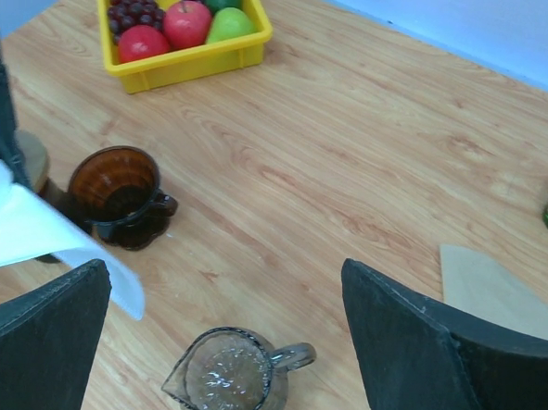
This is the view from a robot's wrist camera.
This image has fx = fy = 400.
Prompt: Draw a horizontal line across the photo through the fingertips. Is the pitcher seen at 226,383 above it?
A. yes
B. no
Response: B.

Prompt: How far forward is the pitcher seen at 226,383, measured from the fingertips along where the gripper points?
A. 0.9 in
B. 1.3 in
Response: A.

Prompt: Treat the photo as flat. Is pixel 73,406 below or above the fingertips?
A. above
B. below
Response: B.

